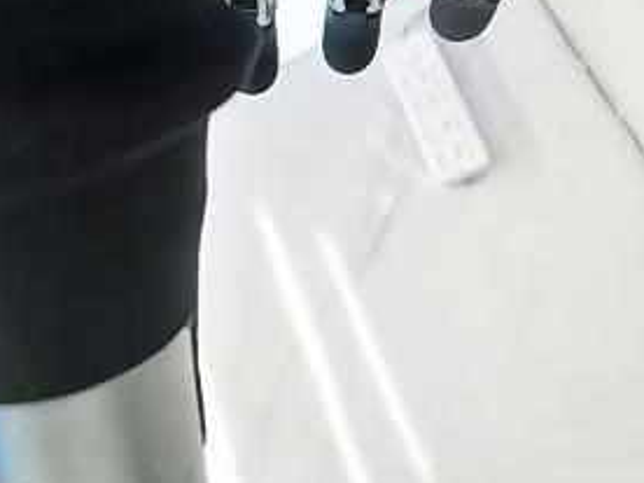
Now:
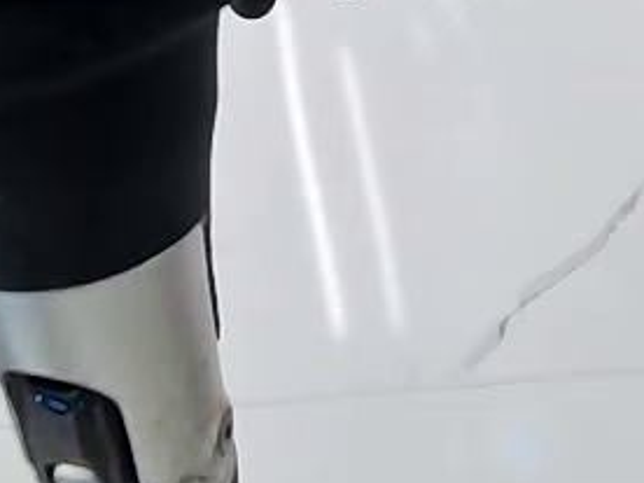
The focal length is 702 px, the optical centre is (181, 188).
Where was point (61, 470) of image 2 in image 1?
on the gripper
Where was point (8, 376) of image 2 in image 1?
on the gripper
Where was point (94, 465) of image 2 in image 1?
on the gripper
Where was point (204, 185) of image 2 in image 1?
on the gripper
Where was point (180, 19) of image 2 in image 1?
on the gripper
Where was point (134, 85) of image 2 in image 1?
on the gripper
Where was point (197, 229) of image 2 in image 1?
on the gripper
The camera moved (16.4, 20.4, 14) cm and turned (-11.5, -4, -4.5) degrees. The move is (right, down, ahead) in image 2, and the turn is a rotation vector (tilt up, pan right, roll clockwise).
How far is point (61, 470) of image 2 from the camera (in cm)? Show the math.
Same point in image 1: it moves with the camera, so can't triangulate
Depth ≈ 7.6 cm
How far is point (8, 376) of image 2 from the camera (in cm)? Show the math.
Same point in image 1: it moves with the camera, so can't triangulate
Depth ≈ 7.3 cm
